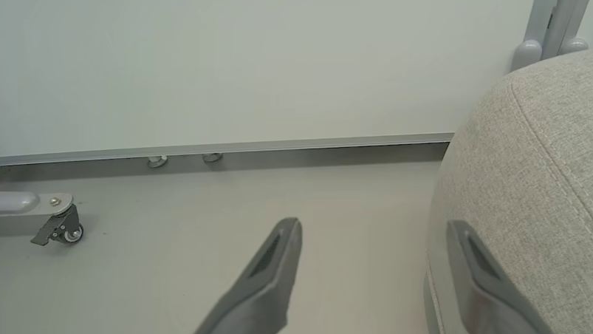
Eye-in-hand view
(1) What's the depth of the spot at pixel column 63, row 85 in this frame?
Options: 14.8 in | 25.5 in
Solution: 25.5 in
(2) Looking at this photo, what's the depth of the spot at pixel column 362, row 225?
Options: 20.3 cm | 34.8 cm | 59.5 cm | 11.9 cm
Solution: 59.5 cm
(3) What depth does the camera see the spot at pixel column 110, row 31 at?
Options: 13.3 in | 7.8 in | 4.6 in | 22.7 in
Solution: 22.7 in
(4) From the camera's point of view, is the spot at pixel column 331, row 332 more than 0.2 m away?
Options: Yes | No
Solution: Yes
